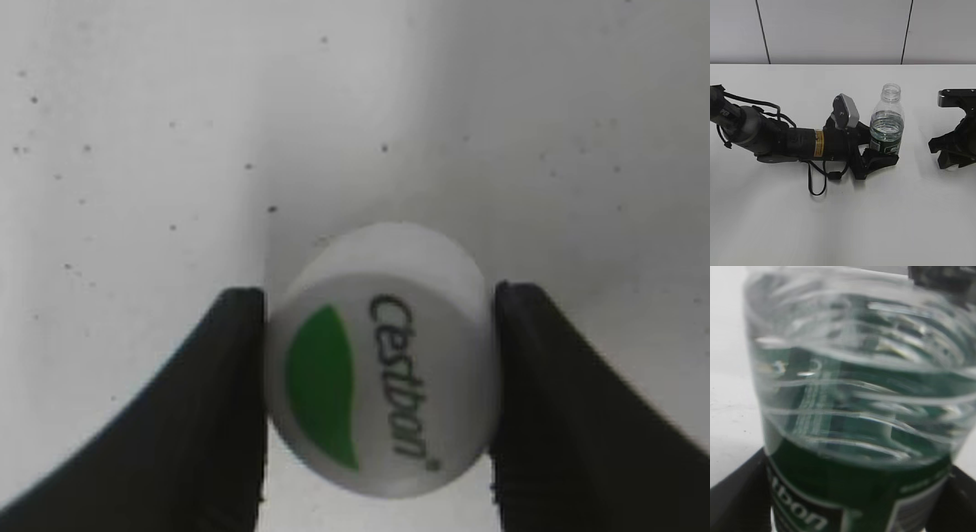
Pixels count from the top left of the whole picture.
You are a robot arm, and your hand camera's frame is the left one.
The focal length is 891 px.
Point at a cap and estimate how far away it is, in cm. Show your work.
Position in the image: (385, 387)
Endpoints: (382, 225), (382, 498)
Span in the image = 498 - 225 = 273 px
Real span ~ 3.4 cm
Distance = focal length * real span / span in the image = 891 * 3.4 / 273 = 11.1 cm
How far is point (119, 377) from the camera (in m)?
0.137
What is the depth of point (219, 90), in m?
0.127
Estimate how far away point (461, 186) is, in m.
0.126
